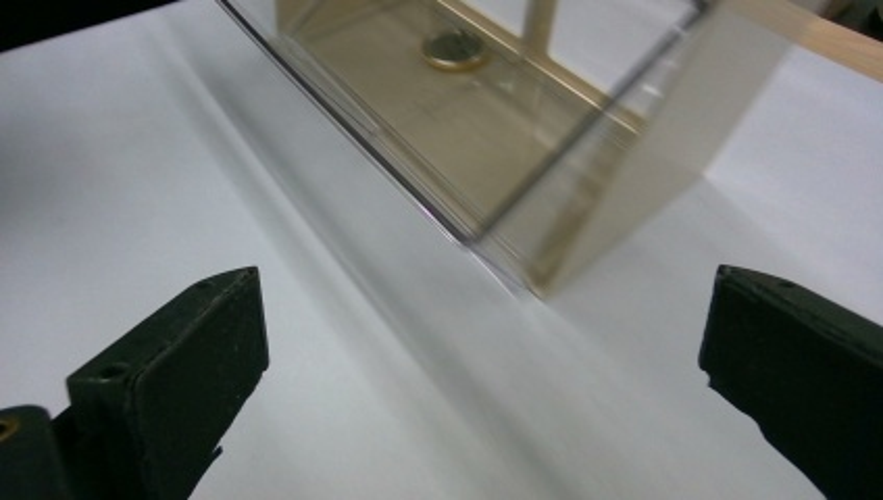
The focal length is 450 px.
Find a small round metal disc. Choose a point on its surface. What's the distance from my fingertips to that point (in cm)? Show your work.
Where the fingertips would meet: pixel (476, 276), depth ≈ 11.2 cm
Small round metal disc: pixel (455, 53), depth ≈ 30.5 cm
Forward = object depth − fingertip depth = 30.5 − 11.2 = 19.3 cm
Right of the fingertips ≈ 0.1 cm
Down from the fingertips ≈ -13.9 cm
Total distance = √(forward² + right² + down²) = √(19.3² + 0.1² + (-13.9)²) = 23.8 cm
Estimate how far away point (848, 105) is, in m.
0.283
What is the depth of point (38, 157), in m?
0.260
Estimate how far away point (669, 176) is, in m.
0.227
